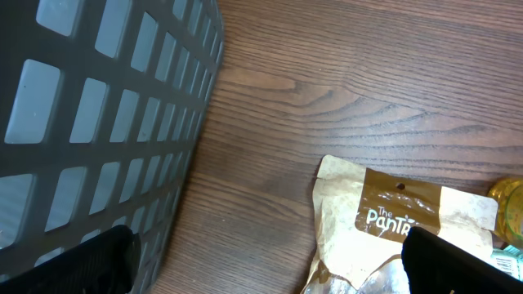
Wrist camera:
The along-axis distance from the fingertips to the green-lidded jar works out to twelve centimetres.
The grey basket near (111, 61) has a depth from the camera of eleven centimetres.
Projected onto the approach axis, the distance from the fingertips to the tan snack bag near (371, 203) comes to twelve centimetres.
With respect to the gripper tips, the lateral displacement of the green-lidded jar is twenty-one centimetres to the right.
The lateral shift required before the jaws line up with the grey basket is six centimetres to the left.
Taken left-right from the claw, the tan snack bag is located ten centimetres to the right.
